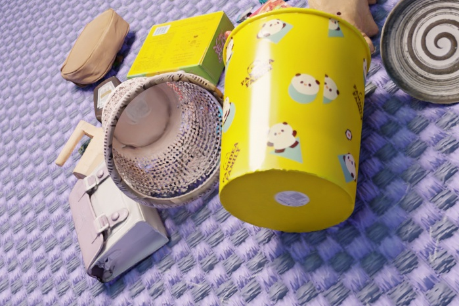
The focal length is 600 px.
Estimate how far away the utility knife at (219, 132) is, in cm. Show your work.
Edges: (220, 96), (218, 160)
Actual size parallel to the image plane: about 11.7 cm
Size in pixels = sqrt((220 - 218)^2 + (160 - 96)^2) = 64 px
Distance from the camera = focal length * actual size / size in pixels = 600 * 11.7 / 64 = 109.7 cm
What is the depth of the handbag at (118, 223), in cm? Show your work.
Edges: (79, 179), (136, 264)
Actual size parallel to the image plane: about 18.1 cm
Size in pixels = sqrt((136 - 79)^2 + (264 - 179)^2) = 102 px
Distance from the camera = focal length * actual size / size in pixels = 600 * 18.1 / 102 = 106.5 cm
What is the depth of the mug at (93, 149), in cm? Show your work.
Edges: (103, 128), (73, 174)
Actual size parallel to the image plane: about 10.8 cm
Size in pixels = sqrt((103 - 73)^2 + (174 - 128)^2) = 55 px
Distance from the camera = focal length * actual size / size in pixels = 600 * 10.8 / 55 = 117.8 cm
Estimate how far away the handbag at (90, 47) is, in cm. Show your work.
Edges: (116, 12), (76, 85)
Actual size parallel to the image plane: about 20.5 cm
Size in pixels = sqrt((116 - 76)^2 + (85 - 12)^2) = 83 px
Distance from the camera = focal length * actual size / size in pixels = 600 * 20.5 / 83 = 148.2 cm
